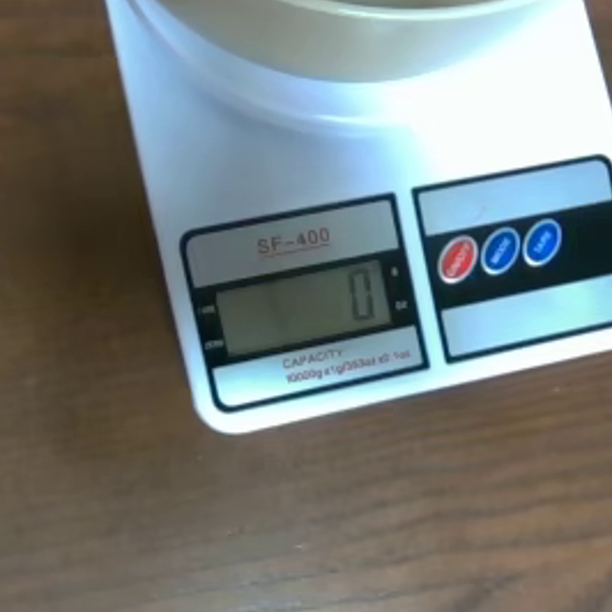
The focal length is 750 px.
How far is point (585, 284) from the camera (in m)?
0.24
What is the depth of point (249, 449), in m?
0.24
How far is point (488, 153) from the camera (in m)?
0.23
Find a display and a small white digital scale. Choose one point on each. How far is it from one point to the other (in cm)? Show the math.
Display: pixel (325, 304), depth ≈ 22.7 cm
Small white digital scale: pixel (396, 226), depth ≈ 23.0 cm
Offset across the image ≈ 3.3 cm
Depth offset = 23.0 − 22.7 = 0.3 cm
Straight-line distance = √(offset across the image² + depth offset²) = √(3.3² + 0.3²) = 3.3 cm
